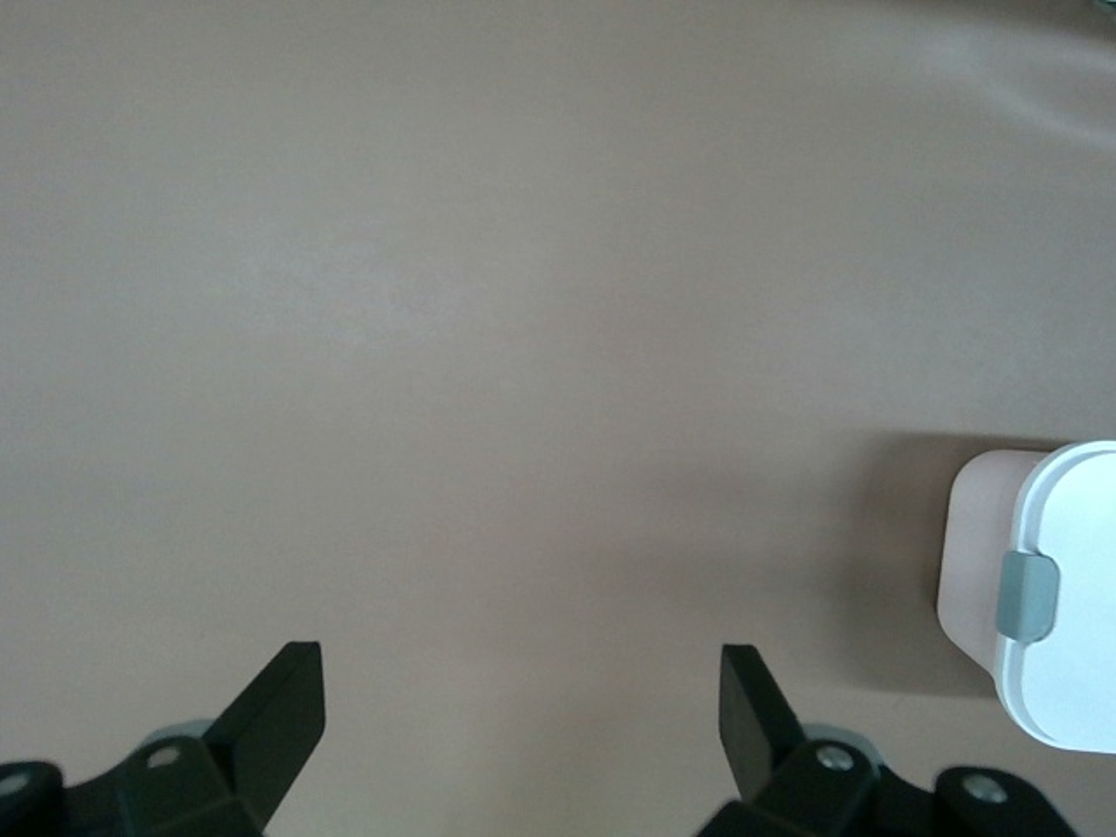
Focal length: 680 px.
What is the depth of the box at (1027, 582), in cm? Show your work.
Real size ≈ 21.5 cm
Opposite edges: (1027, 452), (1027, 731)
Size in the image = 731 − 452 = 279 px
Depth = focal length × real size ÷ size in the image = 680 × 21.5 ÷ 279 = 52.4 cm
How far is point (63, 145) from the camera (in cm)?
61.2
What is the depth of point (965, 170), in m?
0.622
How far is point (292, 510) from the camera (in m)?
0.640
